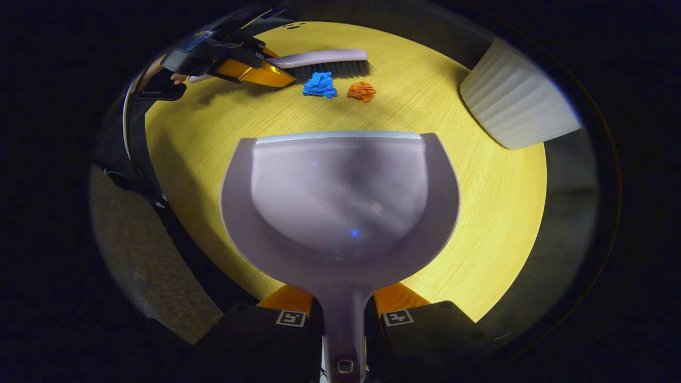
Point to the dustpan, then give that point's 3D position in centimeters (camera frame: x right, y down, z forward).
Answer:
(340, 202), at (-0.1, 0.7, 16.1)

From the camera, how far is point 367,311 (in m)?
0.075

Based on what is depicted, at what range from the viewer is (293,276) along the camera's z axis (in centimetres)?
10.9

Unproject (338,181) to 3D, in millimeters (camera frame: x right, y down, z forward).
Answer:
(-3, -16, 162)

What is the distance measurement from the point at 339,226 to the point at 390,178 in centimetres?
7.1

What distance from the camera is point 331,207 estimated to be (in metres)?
0.160

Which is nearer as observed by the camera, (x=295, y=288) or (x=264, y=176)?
(x=295, y=288)

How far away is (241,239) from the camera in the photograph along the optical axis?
0.376 feet

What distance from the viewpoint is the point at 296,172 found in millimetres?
162

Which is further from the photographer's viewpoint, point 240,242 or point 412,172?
point 412,172

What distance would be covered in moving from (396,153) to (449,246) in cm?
14.0

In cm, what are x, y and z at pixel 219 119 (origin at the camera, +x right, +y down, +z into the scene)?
(-18.5, -13.0, 18.3)

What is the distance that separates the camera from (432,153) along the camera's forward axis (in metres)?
0.151

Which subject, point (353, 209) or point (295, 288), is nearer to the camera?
point (295, 288)

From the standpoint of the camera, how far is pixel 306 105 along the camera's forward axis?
0.184 meters

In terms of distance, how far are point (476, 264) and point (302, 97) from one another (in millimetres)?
347

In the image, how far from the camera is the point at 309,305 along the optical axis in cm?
8.2

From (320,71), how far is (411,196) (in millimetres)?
227
